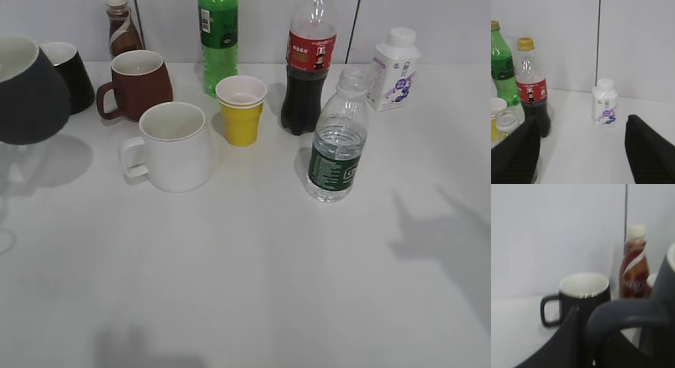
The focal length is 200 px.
Along the direction of approach, how far does the cestbon near column 507, row 122 lie ahead of the tips?
154 mm.
How far to the side of the end effector does the cestbon near column 507, row 122 lie?
111 mm left.
